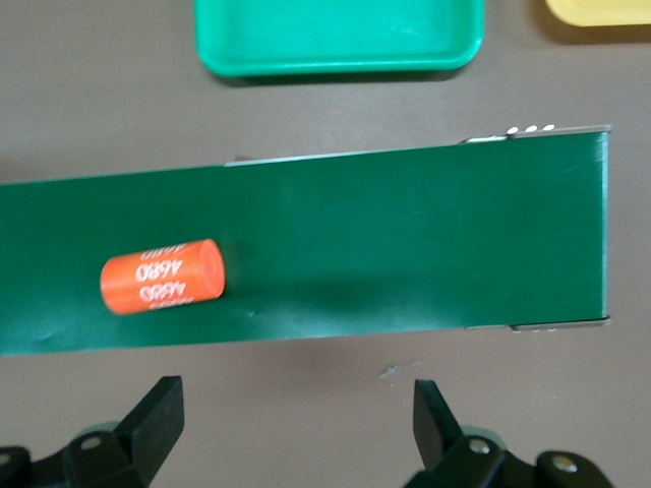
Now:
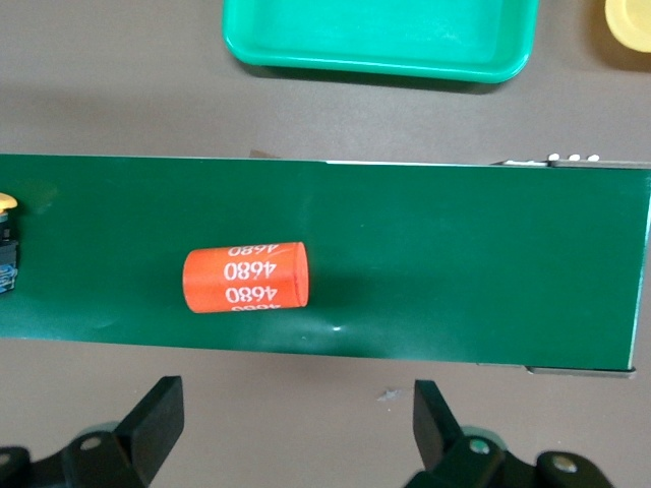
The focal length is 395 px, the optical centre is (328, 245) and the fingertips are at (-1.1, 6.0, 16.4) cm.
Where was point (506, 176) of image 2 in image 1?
[468, 152]
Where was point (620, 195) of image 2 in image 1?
[576, 158]
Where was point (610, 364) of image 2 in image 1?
[586, 315]
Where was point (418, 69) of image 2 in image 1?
[380, 64]
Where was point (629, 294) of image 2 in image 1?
[594, 249]
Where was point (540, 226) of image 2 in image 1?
[505, 194]
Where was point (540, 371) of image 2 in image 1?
[523, 329]
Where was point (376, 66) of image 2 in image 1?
[342, 66]
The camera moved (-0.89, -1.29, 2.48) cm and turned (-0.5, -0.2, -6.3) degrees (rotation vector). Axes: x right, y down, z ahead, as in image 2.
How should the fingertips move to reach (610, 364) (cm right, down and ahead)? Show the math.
Same point in image 1: (586, 315)
Lens distortion: small
With the camera's turn undone = (586, 315) rotated by (0.5, 0.2, 6.3) degrees = (578, 340)
Shift in x = 578 - 610 = -32 px
Pixels from centre = 578 - 328 = 250 px
Depth = (focal length · move right - pixels from centre · move ahead) / shift = (395 · (-0.89) - 250 · 2.48) / (-32) = (-351.55 - 620) / (-32) = -971.55 / (-32) = 30.4 cm
Right of the camera ≈ 22.0 cm
Down from the camera ≈ 9.3 cm
Offset = (right, down, depth) - fingertips = (22.0, 9.3, 30.4) - (-1.1, 6.0, 16.4) = (23.1, 3.3, 14.0) cm
Would the fingertips close on that exact spot? no
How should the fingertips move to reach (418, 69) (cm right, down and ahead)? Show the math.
Same point in image 1: (380, 64)
Lens distortion: small
With the camera's turn undone = (380, 64) rotated by (0.5, 0.2, 6.3) degrees = (401, 67)
Shift in x = 401 - 418 = -17 px
Pixels from centre = 401 - 328 = 73 px
Depth = (focal length · move right - pixels from centre · move ahead) / shift = (395 · (-0.89) - 73 · 2.48) / (-17) = (-351.55 - 181.04) / (-17) = -532.59 / (-17) = 31.3 cm
Right of the camera = (x - centre x) · depth / focal length = (418 - 328) · 31.3 / 395 = 7.1 cm
Down from the camera = (y - centre y) · depth / focal length = (69 - 245) · 31.3 / 395 = -13.9 cm
Offset = (right, down, depth) - fingertips = (7.1, -13.9, 31.3) - (-1.1, 6.0, 16.4) = (8.2, -19.9, 14.9) cm
Would the fingertips close on that exact spot? no
